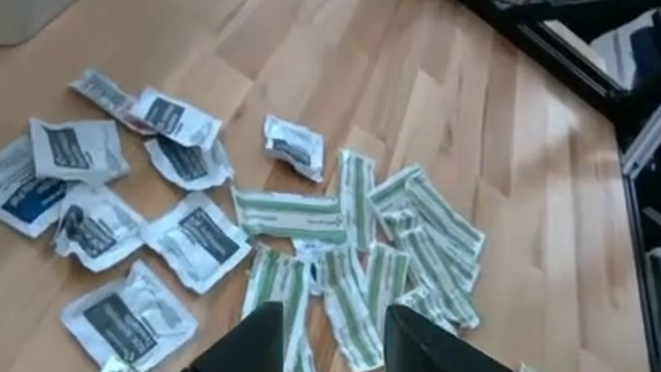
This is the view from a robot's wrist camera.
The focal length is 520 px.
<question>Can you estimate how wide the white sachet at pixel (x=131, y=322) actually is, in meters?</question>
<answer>Roughly 0.053 meters</answer>
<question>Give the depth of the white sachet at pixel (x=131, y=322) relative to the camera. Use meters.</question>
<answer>Roughly 0.271 meters</answer>
